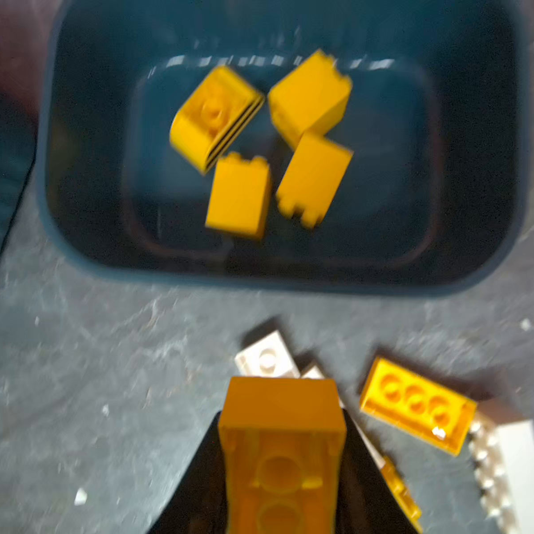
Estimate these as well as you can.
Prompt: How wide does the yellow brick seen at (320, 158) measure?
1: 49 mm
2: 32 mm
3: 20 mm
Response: 2

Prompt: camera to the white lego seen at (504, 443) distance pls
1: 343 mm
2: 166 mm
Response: 2

